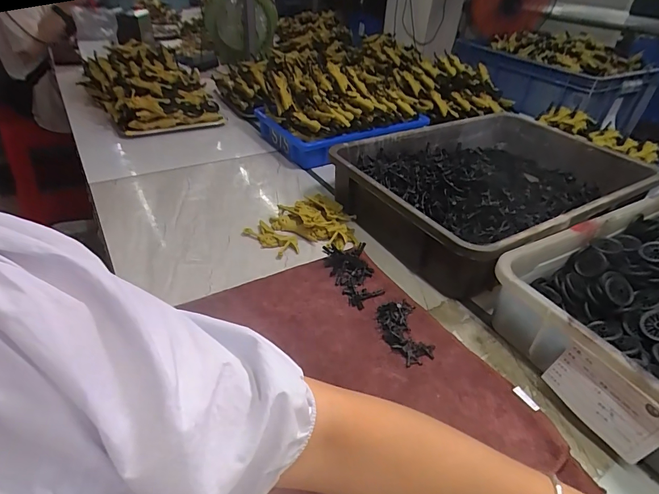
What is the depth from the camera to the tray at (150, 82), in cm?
99.9
